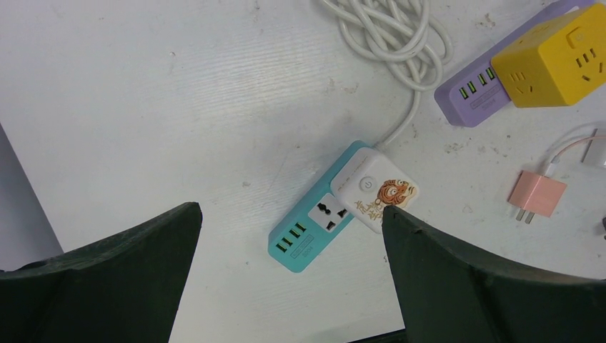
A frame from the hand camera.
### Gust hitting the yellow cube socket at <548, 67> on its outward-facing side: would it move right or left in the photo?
left

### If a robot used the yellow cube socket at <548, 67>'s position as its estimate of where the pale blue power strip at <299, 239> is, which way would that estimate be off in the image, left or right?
right

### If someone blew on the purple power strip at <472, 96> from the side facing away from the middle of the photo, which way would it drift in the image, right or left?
left

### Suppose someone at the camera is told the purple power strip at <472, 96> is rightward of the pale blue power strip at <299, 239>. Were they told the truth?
yes

